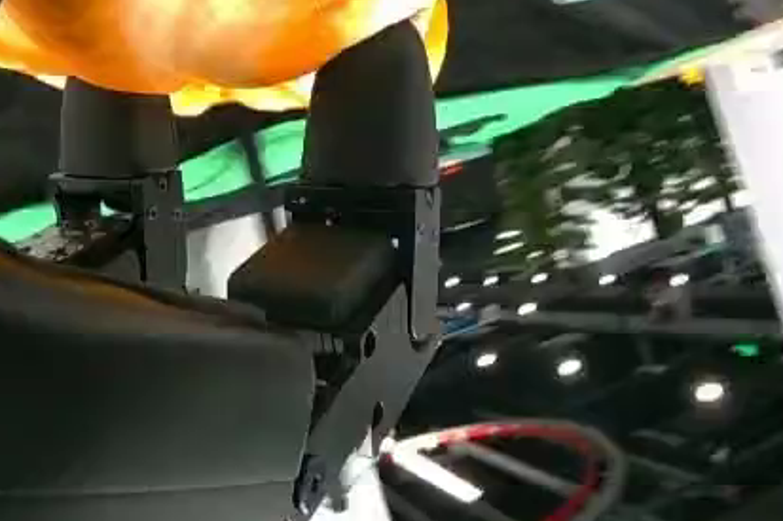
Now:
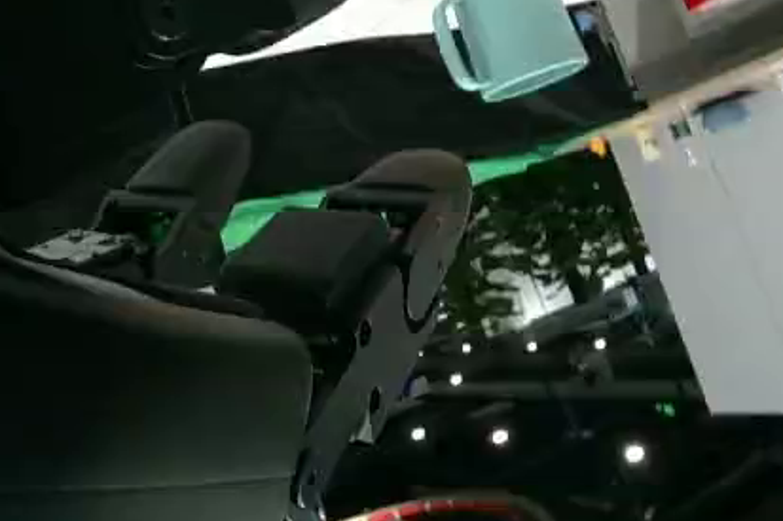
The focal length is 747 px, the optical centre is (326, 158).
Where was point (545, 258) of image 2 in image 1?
[626, 191]
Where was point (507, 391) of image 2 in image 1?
[579, 322]
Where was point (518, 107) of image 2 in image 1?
[604, 20]
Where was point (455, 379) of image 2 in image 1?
[526, 309]
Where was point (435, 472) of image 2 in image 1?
[502, 398]
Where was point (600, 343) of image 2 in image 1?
[678, 280]
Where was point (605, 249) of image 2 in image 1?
[692, 183]
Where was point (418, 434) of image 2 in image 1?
[487, 360]
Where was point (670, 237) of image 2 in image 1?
[774, 173]
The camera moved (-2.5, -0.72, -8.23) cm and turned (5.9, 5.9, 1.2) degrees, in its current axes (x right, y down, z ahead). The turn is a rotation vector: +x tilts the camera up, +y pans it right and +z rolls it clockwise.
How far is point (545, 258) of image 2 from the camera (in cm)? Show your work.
Same point in image 1: (626, 191)
Lens distortion: small
Without the rotation = (626, 191) rotated by (-5.9, -5.9, -1.2) degrees = (544, 261)
Disparity in y = 261 − 258 = 3 px, too small to triangulate
Estimated depth ≈ 425.9 cm
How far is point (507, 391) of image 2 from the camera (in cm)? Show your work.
Same point in image 1: (579, 322)
Lens distortion: small
Without the rotation = (579, 322) rotated by (-5.9, -5.9, -1.2) degrees = (506, 394)
Disparity in y = 394 − 391 = 3 px, too small to triangulate
Estimated depth ≈ 486.4 cm
